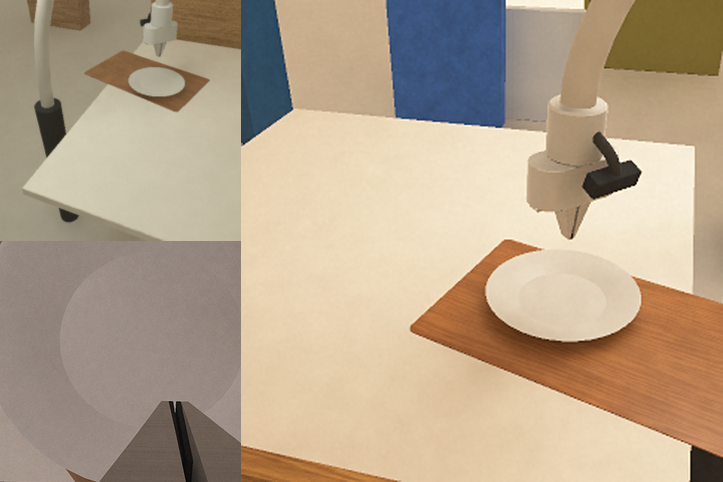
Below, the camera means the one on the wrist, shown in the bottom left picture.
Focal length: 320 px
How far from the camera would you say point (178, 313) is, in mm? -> The distance between the lens and point (178, 313) is 204 millimeters.
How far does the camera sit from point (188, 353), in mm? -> In this image, the depth of point (188, 353) is roughly 213 millimeters.
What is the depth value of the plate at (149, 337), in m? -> The camera is separated from the plate at (149, 337) by 0.211 meters.
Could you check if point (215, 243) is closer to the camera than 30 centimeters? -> Yes.
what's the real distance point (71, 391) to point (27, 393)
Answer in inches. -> The vector from point (71, 391) to point (27, 393) has a length of 1.1 inches.
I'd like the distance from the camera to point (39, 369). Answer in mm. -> The estimated depth of point (39, 369) from the camera is 219 millimeters.
